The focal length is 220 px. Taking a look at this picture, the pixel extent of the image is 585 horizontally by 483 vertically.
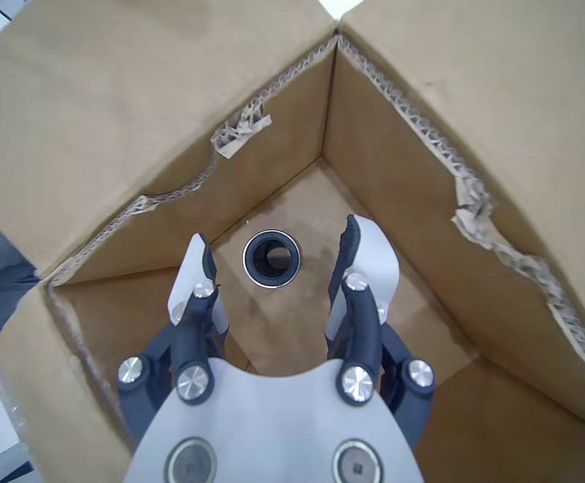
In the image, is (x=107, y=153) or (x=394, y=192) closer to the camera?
(x=107, y=153)

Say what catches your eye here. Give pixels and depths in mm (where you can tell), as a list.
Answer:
- black cylinder (272, 258)
- box (389, 137): 125 mm

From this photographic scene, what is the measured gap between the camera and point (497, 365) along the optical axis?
0.629 ft

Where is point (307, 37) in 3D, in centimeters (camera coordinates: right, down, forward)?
(1.2, -9.9, 10.5)

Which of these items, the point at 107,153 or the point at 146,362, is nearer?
the point at 146,362

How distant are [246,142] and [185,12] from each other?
0.228 ft

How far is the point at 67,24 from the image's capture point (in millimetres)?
98

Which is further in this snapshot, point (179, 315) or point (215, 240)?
point (215, 240)

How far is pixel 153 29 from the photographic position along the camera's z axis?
0.102 metres

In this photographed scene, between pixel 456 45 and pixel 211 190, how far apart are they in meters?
0.161

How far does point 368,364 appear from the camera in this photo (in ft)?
0.194

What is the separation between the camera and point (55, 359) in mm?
116

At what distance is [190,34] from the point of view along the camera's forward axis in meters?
0.103

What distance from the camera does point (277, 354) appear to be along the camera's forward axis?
25.0 centimetres

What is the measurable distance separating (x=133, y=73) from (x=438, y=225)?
0.198 metres

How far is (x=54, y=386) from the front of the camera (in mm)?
116

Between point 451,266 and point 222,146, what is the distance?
18.5cm

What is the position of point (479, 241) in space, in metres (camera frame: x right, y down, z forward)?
(0.101, 0.005, 0.105)
